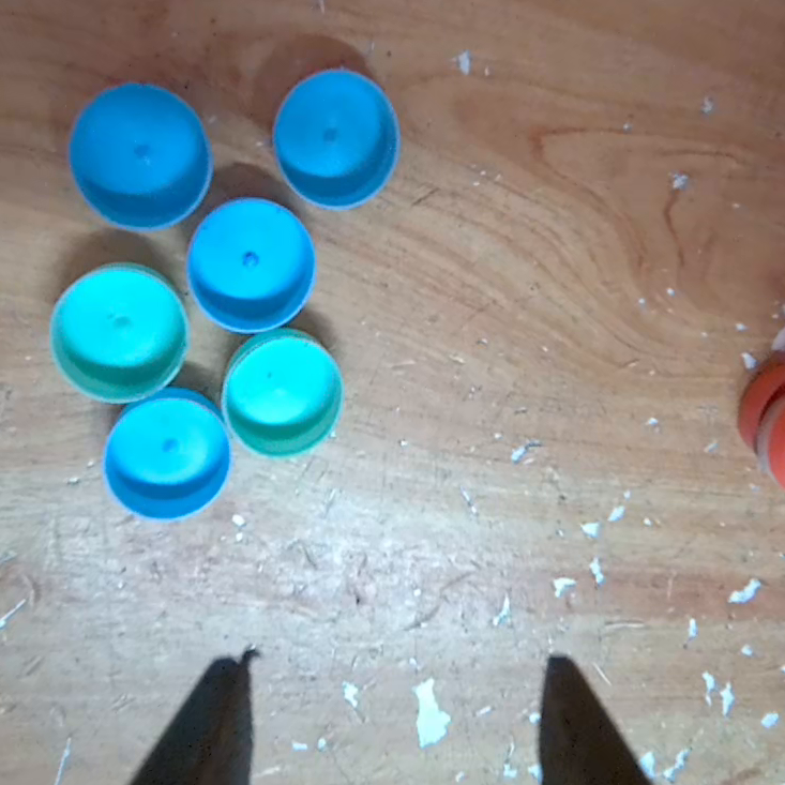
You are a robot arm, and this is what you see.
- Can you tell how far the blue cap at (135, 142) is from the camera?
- It's roughly 0.142m from the lens.
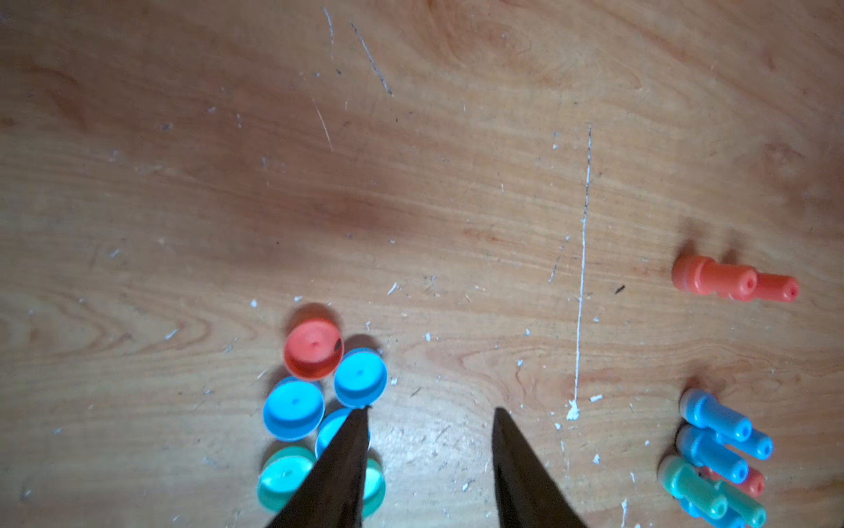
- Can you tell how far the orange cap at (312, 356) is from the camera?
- It's roughly 0.144m from the lens.
